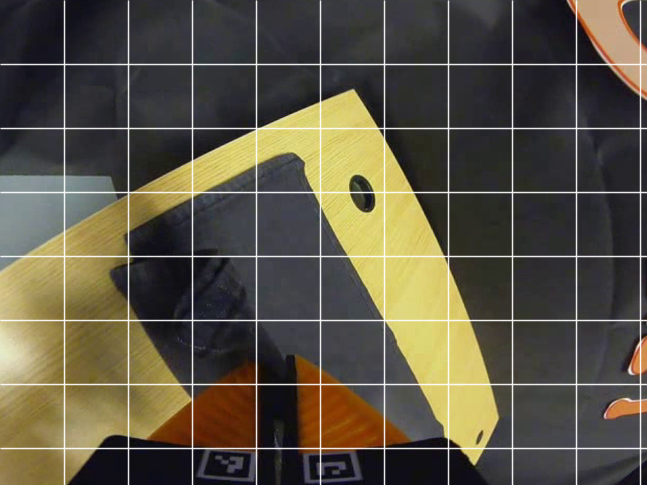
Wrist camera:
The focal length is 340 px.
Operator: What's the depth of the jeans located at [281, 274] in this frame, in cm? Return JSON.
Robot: {"answer_cm": 33.9}
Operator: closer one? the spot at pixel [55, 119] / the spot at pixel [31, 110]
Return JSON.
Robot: {"answer": "spot at pixel [31, 110]"}
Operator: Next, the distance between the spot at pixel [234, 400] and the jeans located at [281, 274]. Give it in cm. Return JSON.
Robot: {"answer_cm": 23.8}
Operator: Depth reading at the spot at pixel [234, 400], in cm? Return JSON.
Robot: {"answer_cm": 10.3}
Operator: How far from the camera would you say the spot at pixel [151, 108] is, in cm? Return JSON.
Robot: {"answer_cm": 60.2}
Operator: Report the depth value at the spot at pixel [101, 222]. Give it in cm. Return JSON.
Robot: {"answer_cm": 22.1}
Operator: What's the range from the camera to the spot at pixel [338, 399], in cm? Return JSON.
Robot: {"answer_cm": 10.7}
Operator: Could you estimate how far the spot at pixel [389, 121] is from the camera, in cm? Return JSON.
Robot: {"answer_cm": 53.6}
